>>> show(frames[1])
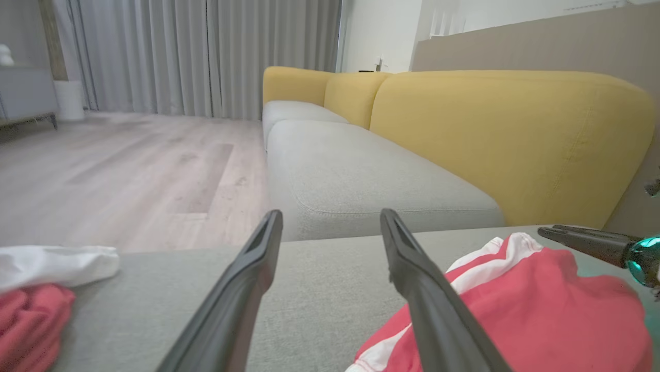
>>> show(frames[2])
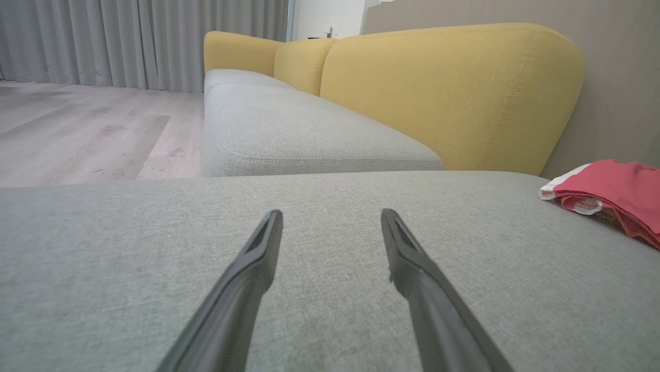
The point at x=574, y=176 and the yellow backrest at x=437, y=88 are 0.48 meters apart.
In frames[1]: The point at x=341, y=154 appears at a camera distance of 0.78 meters.
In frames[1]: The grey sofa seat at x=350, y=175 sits 0.63 meters from the camera.
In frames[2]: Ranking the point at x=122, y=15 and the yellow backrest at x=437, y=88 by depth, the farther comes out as the point at x=122, y=15.
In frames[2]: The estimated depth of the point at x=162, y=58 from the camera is 2.69 meters.
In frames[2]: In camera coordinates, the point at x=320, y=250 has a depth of 0.15 meters.
